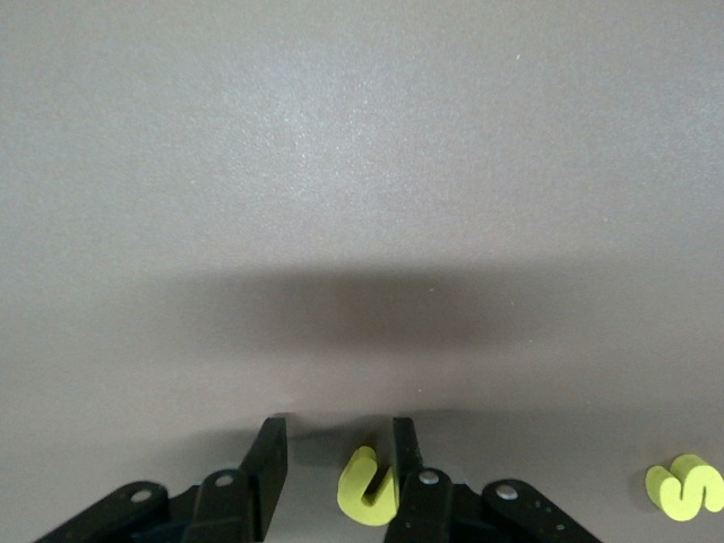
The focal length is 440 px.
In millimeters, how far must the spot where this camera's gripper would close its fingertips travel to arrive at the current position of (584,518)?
99

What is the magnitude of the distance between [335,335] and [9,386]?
4.66 inches

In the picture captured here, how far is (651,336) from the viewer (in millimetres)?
160

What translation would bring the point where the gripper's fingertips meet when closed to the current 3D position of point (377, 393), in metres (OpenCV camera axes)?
(0.015, -0.020, -0.005)

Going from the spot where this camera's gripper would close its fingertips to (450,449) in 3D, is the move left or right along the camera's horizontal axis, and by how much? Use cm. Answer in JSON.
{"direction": "right", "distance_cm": 4.2}

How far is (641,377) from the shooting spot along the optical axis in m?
0.161

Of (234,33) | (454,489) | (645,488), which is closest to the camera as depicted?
(454,489)

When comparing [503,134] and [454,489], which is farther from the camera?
[503,134]

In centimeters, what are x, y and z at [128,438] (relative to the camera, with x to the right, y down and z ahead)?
(-8.7, 5.9, 15.9)

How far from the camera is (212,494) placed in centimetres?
10.9

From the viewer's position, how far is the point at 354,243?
15.3cm

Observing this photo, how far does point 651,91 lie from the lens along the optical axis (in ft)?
0.490

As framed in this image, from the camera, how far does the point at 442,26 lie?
14.5 centimetres

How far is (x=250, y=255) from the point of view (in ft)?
0.501

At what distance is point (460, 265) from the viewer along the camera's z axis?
0.508 ft

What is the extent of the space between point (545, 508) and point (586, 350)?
0.246 ft

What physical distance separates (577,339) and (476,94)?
9.4 cm

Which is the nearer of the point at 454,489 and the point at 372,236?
the point at 454,489

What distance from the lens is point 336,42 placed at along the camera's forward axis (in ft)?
0.476

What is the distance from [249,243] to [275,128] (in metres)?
0.040

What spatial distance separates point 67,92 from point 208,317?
0.088 metres

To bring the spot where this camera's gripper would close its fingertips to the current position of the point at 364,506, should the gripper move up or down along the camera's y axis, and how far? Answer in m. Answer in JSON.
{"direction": "down", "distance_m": 0.020}

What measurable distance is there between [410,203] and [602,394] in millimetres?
101

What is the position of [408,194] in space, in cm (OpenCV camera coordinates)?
(1.5, -2.8, 15.2)

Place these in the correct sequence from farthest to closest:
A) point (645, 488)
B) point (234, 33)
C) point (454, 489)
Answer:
point (645, 488)
point (234, 33)
point (454, 489)

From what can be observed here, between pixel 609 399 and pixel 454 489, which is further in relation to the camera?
pixel 609 399

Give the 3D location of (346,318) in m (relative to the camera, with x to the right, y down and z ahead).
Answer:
(-0.007, 0.015, 0.156)
